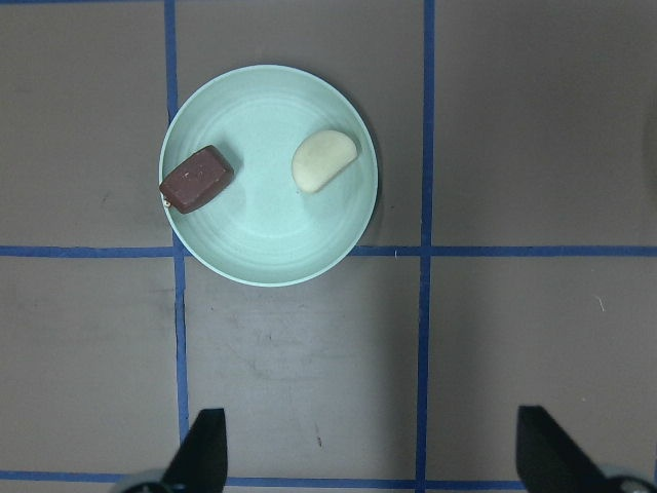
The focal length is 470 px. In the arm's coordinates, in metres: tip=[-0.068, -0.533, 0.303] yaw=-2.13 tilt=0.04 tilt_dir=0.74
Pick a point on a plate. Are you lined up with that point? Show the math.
Plate: at (263, 233)
Where the gripper would land: (355, 277)
Offset right in the picture ~ -0.088 m
Offset up in the picture ~ 0.044 m
Picture right, in the arm's axes = (cos(yaw), sin(yaw)) = (cos(-2.13), sin(-2.13)) = (-0.531, -0.848)
Picture up, in the arm's axes = (-sin(yaw), cos(yaw)) = (0.848, -0.531)
Move = offset right * picture right + offset up * picture up = -0.088 * (-0.531, -0.848) + 0.044 * (0.848, -0.531) = (0.084, 0.051) m
Target = tip + move = (-0.068, -0.533) + (0.084, 0.051) = (0.016, -0.482) m
Length of the move = sqrt(0.084**2 + 0.051**2) = 0.098 m
Lined up (within 0.02 m)? 0.098 >= 0.02, so no
